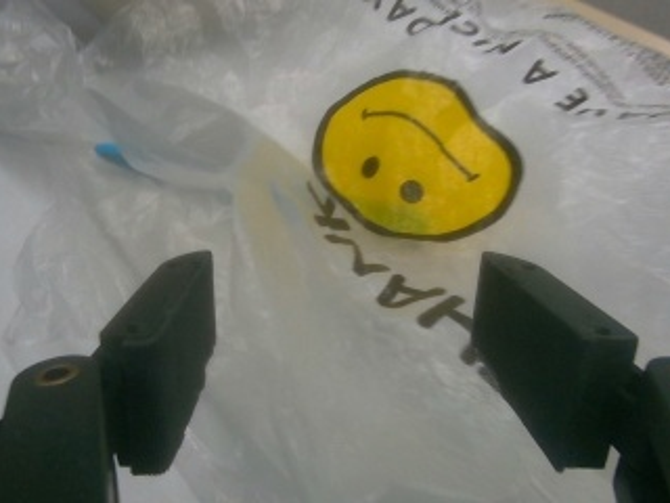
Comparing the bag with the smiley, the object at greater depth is the smiley.
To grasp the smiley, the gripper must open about eight centimetres.
